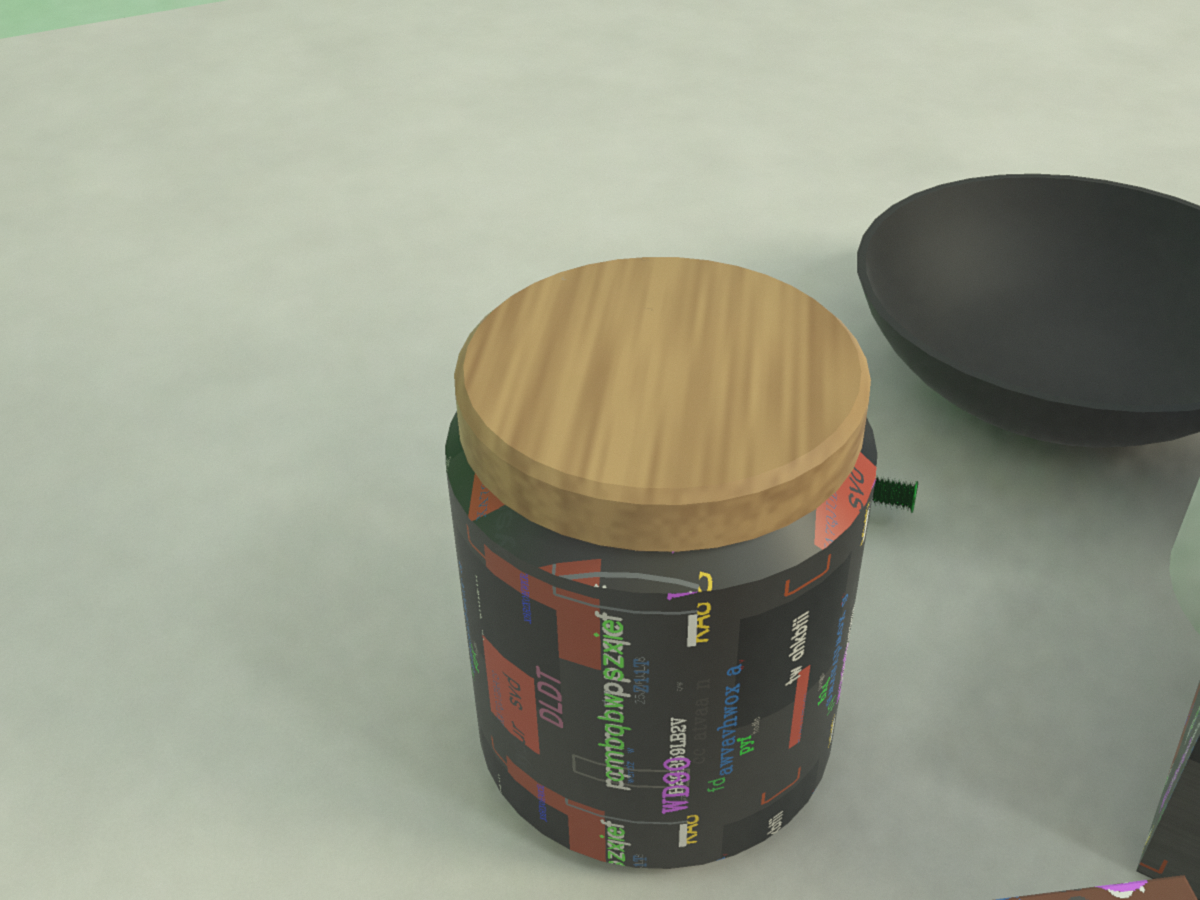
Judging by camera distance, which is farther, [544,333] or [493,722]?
[493,722]

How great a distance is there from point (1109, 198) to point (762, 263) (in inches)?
5.02

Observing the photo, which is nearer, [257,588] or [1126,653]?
[1126,653]

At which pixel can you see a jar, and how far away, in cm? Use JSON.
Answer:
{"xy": [659, 551], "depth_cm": 22.1}

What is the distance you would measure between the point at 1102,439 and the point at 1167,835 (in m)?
0.130

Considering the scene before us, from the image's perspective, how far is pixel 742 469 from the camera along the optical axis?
0.705 feet

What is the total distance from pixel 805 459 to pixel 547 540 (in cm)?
4.9

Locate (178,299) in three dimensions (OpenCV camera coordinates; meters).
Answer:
(-0.161, -0.057, 0.473)

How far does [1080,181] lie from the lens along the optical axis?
1.472 ft

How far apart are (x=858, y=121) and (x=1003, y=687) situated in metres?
0.340

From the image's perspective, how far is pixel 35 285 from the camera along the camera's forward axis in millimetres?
482

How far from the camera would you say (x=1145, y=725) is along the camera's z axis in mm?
311

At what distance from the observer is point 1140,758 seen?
0.303m

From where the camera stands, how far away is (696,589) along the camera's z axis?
220 mm

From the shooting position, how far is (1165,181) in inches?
20.96

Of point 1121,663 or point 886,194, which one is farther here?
point 886,194

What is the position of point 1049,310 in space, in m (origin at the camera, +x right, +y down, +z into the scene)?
(0.163, -0.051, 0.449)

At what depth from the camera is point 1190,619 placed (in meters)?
0.337
